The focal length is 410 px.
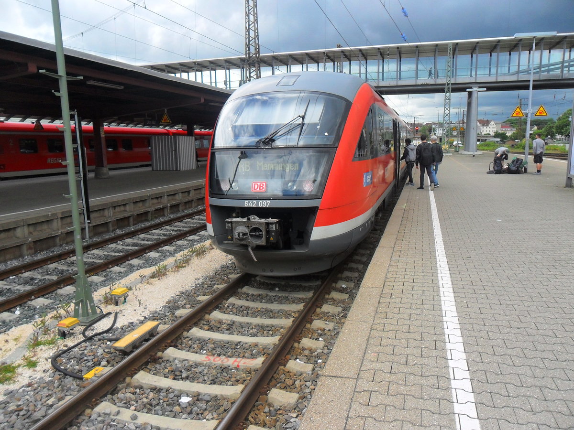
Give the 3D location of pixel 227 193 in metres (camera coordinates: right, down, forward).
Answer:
(-0.80, -0.30, 5.64)

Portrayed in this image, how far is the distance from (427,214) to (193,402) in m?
7.73

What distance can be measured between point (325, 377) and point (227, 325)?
70.3 inches

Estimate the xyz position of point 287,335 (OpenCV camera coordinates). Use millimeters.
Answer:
(3, 1260, 4340)

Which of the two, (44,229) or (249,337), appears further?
(44,229)

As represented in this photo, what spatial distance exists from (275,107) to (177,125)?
2965 centimetres

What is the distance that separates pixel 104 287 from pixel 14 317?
4.21 feet

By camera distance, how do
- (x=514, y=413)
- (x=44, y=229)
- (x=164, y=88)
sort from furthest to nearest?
(x=164, y=88) → (x=44, y=229) → (x=514, y=413)

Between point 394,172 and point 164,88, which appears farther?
point 164,88

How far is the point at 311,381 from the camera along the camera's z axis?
3740 millimetres

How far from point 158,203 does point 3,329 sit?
824 centimetres

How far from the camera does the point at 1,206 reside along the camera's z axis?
455 inches

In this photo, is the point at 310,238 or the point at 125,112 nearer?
the point at 310,238

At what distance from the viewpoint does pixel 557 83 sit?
3462 cm

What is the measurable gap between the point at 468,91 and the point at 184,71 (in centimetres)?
2863

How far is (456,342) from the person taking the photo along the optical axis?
3.85 meters

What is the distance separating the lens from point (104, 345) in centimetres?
457

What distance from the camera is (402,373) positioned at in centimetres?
339

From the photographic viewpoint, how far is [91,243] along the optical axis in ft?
29.9

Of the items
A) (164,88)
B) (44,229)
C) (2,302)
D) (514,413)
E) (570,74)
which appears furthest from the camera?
(570,74)

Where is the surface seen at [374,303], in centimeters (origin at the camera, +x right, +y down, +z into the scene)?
(100, 102, 475)

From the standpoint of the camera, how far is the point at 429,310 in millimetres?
4543

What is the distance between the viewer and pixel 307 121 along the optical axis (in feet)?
18.5
